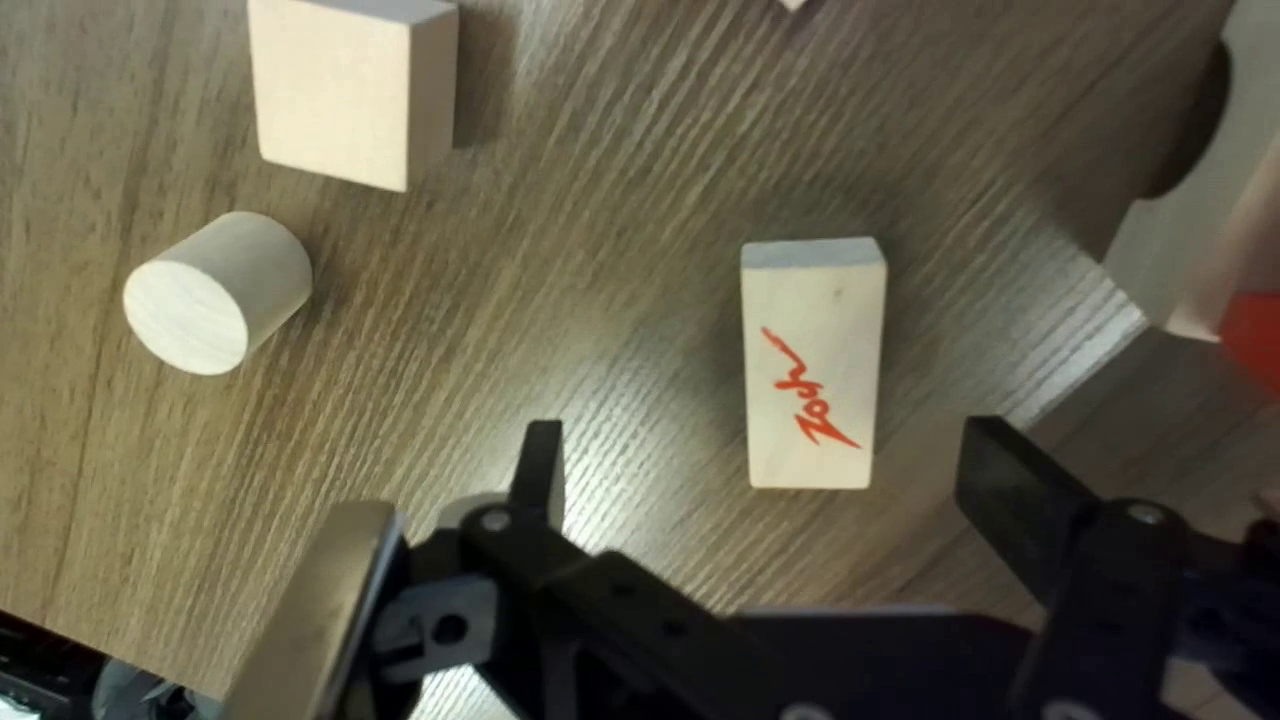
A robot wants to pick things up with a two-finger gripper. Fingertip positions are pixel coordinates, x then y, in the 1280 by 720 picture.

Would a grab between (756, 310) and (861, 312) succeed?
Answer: No

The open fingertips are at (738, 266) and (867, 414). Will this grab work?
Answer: No

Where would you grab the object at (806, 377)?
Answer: [[698, 343], [920, 343]]

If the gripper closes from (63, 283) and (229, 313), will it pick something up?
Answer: No

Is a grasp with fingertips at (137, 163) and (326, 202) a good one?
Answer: No

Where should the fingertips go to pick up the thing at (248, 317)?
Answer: [[167, 189], [320, 353]]

